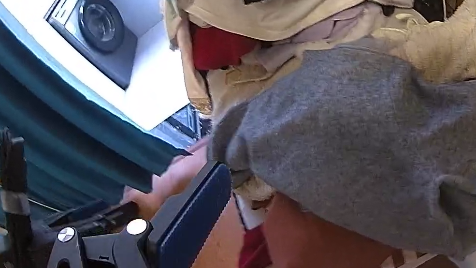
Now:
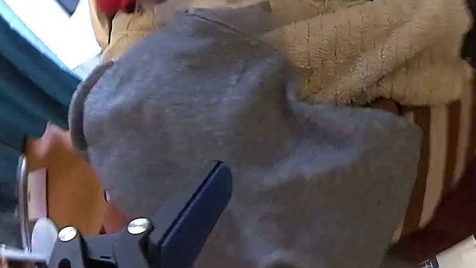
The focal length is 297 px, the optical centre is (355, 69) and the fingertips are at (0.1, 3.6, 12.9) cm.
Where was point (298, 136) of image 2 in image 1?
[432, 107]
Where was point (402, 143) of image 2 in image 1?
out of view
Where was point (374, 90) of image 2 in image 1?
[465, 74]
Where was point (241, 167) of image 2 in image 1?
[407, 130]
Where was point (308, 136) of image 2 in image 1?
[438, 105]
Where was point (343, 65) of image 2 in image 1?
[443, 63]
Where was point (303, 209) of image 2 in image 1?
[450, 146]
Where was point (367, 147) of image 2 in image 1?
out of view
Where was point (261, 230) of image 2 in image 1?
[428, 165]
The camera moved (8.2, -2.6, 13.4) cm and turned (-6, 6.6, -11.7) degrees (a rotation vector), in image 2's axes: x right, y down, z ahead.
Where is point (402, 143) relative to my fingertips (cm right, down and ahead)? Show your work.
In image 1: out of view, so can't triangulate
Depth by eye ≈ 19.5 cm
Right of the camera = (x - centre x) · depth / focal length = (402 - 355) · 19.5 / 297 = 3.1 cm
Down from the camera = (y - centre y) · depth / focal length = (143 - 69) · 19.5 / 297 = 4.9 cm
Offset = (right, down, depth) - fingertips = (3.1, 4.9, 19.5) - (0.1, 3.6, 12.9) = (3.0, 1.3, 6.6) cm
If I closed now, would that point be between the fingertips? no
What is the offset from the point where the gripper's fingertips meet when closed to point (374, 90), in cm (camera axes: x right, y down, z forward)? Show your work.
In image 1: (465, 74)
Lens distortion: too large to triangulate
Depth by eye ≈ 23.3 cm
Right of the camera = (x - centre x) · depth / focal length = (374 - 355) · 23.3 / 297 = 1.5 cm
Down from the camera = (y - centre y) · depth / focal length = (90 - 69) · 23.3 / 297 = 1.6 cm
Offset = (right, down, depth) - fingertips = (1.5, 1.6, 23.3) - (0.1, 3.6, 12.9) = (1.4, -2.0, 10.4) cm
If I closed now, would that point be between the fingertips? no
